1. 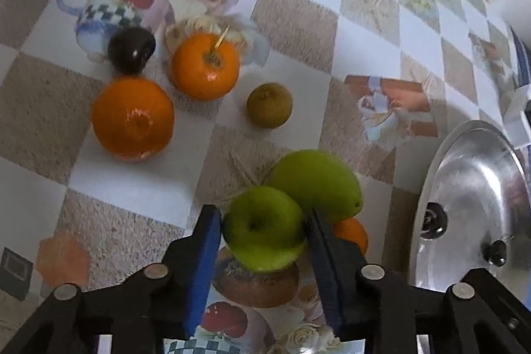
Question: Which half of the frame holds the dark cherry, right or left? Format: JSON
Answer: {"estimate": "left"}

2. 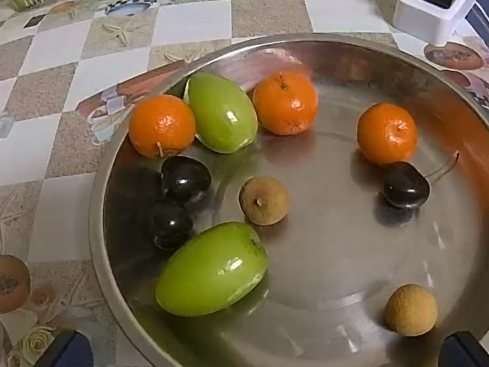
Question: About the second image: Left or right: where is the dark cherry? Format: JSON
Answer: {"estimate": "right"}

